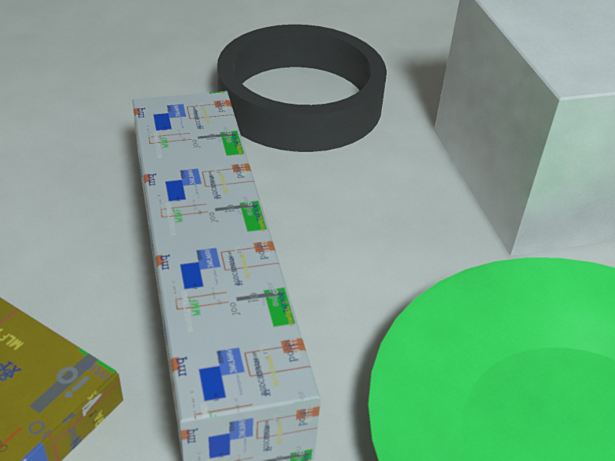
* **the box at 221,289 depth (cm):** 29.4
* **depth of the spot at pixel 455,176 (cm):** 41.3
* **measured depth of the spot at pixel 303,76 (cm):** 47.6
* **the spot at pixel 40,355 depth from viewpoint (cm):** 29.4
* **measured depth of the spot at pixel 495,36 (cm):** 35.7
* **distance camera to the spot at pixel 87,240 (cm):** 36.4
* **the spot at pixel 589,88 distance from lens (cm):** 31.9
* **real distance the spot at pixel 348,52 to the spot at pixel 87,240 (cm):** 19.2
